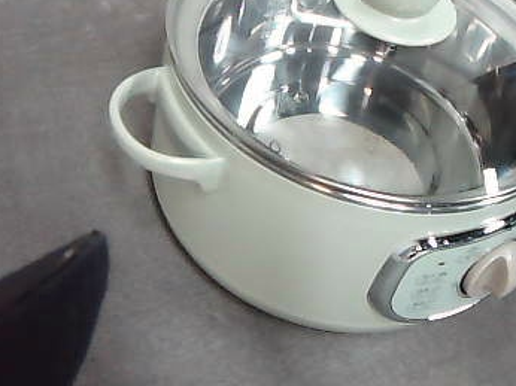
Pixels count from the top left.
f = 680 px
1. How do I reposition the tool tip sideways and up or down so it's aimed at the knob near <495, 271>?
Move 8.2 cm right and 12.7 cm down to align with the knob near <495, 271>.
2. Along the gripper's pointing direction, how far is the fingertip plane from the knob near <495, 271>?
I'd say 18.3 cm.
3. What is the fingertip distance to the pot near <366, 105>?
About 37.4 cm.
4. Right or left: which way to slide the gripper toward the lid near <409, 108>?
Right for the lid near <409, 108>.
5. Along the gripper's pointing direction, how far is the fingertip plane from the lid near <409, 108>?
34.5 cm ahead.
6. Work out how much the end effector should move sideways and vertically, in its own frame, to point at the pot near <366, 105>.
To center the pot near <366, 105> on the tool axis, the gripper moves 2.2 cm right and 9.9 cm down.
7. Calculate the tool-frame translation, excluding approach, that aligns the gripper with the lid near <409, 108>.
In the tool frame, pointing the fingers straight at the lid near <409, 108> calls for a shift of 5.3 cm right and 9.6 cm down.
